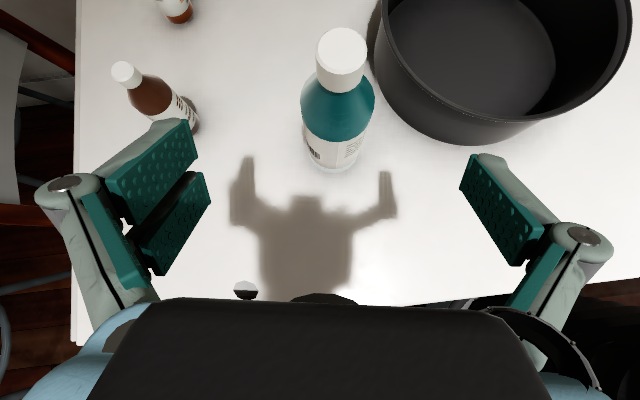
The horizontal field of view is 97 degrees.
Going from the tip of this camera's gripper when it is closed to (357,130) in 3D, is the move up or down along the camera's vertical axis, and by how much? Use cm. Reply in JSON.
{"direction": "up", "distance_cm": 3.3}

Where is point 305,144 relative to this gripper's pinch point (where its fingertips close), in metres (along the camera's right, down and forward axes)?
(-0.020, -0.044, 0.175)

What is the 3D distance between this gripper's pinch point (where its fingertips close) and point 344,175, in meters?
0.170

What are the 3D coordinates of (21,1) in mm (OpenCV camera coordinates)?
(-765, -509, 734)

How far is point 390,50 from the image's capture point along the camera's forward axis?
25.7 centimetres

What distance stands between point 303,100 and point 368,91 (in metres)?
0.043

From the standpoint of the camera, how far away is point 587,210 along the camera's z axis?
29.0 centimetres

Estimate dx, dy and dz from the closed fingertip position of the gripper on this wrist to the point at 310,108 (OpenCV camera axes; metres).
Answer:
(-0.011, -0.045, 0.056)

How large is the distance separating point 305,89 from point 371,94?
1.74 inches

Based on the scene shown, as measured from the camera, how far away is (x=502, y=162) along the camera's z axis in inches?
4.57

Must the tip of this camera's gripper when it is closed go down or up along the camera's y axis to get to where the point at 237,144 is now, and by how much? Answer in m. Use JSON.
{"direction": "up", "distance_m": 0.045}

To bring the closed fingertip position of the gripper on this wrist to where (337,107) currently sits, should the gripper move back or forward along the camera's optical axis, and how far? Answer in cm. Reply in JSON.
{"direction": "forward", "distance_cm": 4.5}

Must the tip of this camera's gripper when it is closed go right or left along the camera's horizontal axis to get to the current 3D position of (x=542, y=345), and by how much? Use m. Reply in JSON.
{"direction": "right", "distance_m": 0.030}

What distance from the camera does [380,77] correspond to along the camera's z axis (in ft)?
0.987

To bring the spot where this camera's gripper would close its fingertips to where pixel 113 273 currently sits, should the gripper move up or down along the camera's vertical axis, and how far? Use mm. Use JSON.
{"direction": "down", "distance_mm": 30}

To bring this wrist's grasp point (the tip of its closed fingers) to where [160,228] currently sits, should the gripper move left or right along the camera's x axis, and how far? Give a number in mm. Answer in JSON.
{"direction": "left", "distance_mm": 63}

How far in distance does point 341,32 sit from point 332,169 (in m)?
0.145

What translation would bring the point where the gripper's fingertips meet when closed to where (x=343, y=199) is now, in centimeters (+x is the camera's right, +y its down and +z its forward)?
(2.0, 1.5, 16.5)

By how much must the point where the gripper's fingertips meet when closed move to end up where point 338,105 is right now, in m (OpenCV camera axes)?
(0.007, -0.043, 0.044)

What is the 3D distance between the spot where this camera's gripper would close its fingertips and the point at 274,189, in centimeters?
17.6
